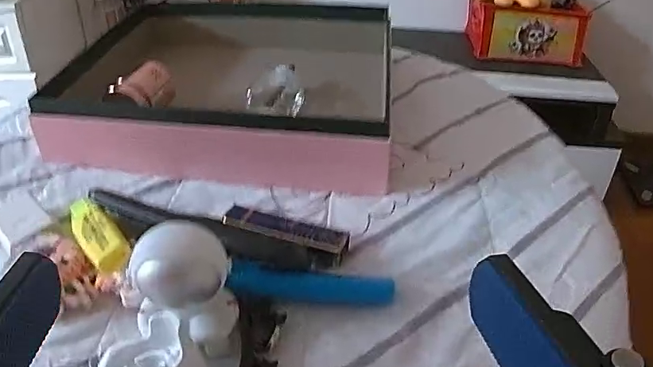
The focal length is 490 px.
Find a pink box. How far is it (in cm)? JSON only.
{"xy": [215, 50], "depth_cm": 53.6}
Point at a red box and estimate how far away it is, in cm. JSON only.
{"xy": [503, 32], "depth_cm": 113.7}
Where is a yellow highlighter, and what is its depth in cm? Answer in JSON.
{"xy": [96, 233], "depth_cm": 26.1}
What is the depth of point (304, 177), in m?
0.33
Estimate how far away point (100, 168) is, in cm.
36.7
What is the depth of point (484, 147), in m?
0.35
